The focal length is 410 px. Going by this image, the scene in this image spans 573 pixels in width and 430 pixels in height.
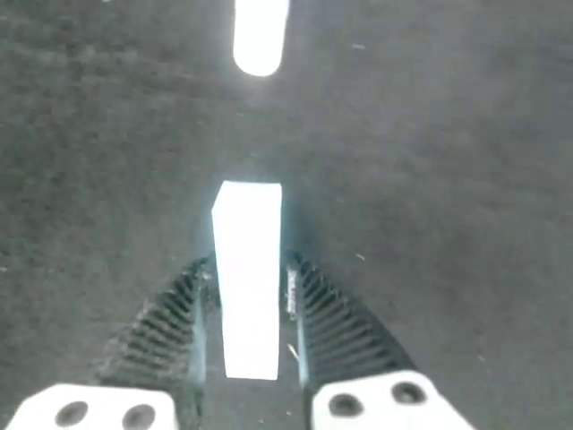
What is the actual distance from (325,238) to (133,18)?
89 millimetres

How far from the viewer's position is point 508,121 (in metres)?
0.13

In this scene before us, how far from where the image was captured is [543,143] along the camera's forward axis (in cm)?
13.2

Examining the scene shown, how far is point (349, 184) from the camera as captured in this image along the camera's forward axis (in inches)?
5.25

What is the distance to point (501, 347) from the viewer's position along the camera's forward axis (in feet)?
0.51

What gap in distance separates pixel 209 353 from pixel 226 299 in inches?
1.55

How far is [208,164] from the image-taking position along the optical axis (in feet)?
0.42

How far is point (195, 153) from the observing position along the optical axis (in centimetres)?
12.8

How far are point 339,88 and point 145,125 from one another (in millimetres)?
61

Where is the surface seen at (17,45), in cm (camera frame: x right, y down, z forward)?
(-7.6, -4.7, 11.7)

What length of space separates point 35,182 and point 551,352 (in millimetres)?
194

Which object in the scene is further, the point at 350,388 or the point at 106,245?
the point at 106,245

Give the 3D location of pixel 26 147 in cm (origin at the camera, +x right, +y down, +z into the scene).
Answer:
(-7.8, -1.9, 12.5)

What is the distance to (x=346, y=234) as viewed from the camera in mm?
138

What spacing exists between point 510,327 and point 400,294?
0.147 feet

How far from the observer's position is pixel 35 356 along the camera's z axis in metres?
0.15

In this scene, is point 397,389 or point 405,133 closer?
point 397,389

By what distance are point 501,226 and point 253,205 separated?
0.287ft

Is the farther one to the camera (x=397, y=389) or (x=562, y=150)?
(x=562, y=150)

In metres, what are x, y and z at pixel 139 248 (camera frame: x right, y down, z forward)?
(-0.047, 0.013, 0.136)

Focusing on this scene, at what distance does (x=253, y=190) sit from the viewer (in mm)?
122
